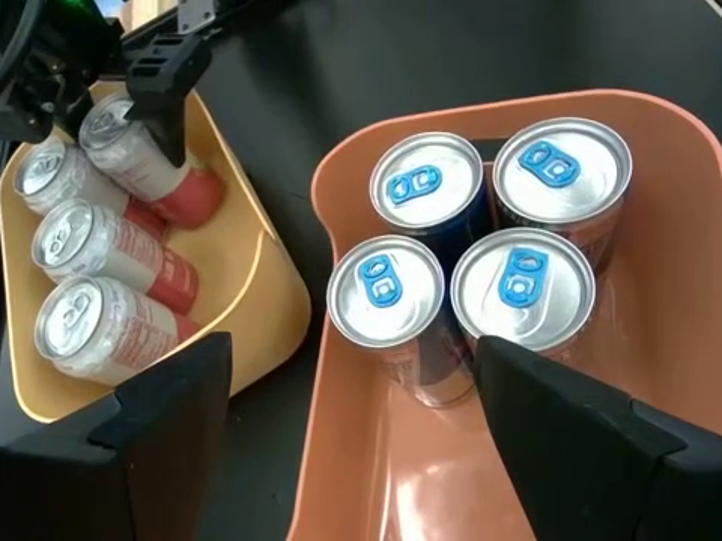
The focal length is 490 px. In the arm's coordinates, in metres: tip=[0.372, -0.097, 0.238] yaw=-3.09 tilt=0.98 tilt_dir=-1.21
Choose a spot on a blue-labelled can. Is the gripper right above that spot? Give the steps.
Blue-labelled can: pixel (429, 193)
Spot straight below the gripper: (486, 494)
Gap right in the picture ≈ 0.014 m, after correcting for the viewing angle (in raw pixels, the point is left of the landing spot)
Gap up in the picture ≈ 0.106 m
Picture right, in the arm's axes = (cos(yaw), sin(yaw)) = (cos(-3.09), sin(-3.09)) = (-0.999, -0.052)
Picture up, in the arm's axes = (-sin(yaw), cos(yaw)) = (0.052, -0.999)
Move = gap right × picture right + gap up × picture up = 0.014 × (-0.999, -0.052) + 0.106 × (0.052, -0.999) = (-0.008, -0.107) m
Target = tip + move = (0.372, -0.097) + (-0.008, -0.107) = (0.364, -0.204) m
Distance to move = √((-0.008)² + (-0.107)²) = 0.107 m
Lined up (within 0.02 m)? 0.107 ≥ 0.02, so no
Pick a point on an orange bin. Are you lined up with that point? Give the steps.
Orange bin: pixel (402, 471)
Spot straight below the gripper: (486, 494)
Gap right in the picture ≈ -0.046 m
Gap up in the picture ≈ 0.015 m
Picture right, in the arm's axes = (cos(yaw), sin(yaw)) = (cos(-3.09), sin(-3.09)) = (-0.999, -0.052)
Picture up, in the arm's axes = (-sin(yaw), cos(yaw)) = (0.052, -0.999)
Move = gap right × picture right + gap up × picture up = -0.046 × (-0.999, -0.052) + 0.015 × (0.052, -0.999) = (0.047, -0.013) m
Target = tip + move = (0.372, -0.097) + (0.047, -0.013) = (0.419, -0.110) m
Distance to move = √(0.047² + (-0.013)²) = 0.049 m
Lined up (within 0.02 m)? 0.049 ≥ 0.02, so no
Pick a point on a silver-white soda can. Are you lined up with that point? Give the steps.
Silver-white soda can: pixel (107, 331)
Spot straight below the gripper: (486, 494)
Gap right in the picture ≈ -0.188 m
Gap up in the picture ≈ 0.085 m
Picture right, in the arm's axes = (cos(yaw), sin(yaw)) = (cos(-3.09), sin(-3.09)) = (-0.999, -0.052)
Picture up, in the arm's axes = (-sin(yaw), cos(yaw)) = (0.052, -0.999)
Move = gap right × picture right + gap up × picture up = -0.188 × (-0.999, -0.052) + 0.085 × (0.052, -0.999) = (0.192, -0.075) m
Target = tip + move = (0.372, -0.097) + (0.192, -0.075) = (0.564, -0.172) m
Distance to move = √(0.192² + (-0.075)²) = 0.206 m
Lined up (within 0.02 m)? 0.206 ≥ 0.02, so no
